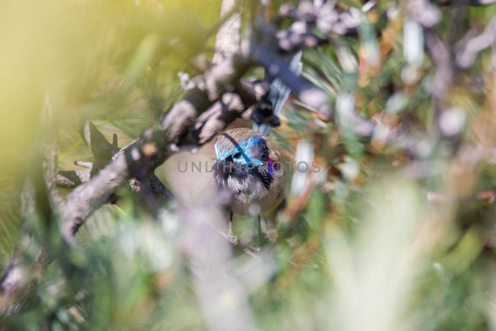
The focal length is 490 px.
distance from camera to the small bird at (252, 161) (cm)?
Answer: The depth is 32.7 cm.
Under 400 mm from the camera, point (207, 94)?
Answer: Yes.
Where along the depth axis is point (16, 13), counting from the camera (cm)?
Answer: It's roughly 10.3 cm from the lens.
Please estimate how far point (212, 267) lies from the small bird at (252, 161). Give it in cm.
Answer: About 21.5 cm.
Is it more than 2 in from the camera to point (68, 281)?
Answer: Yes.
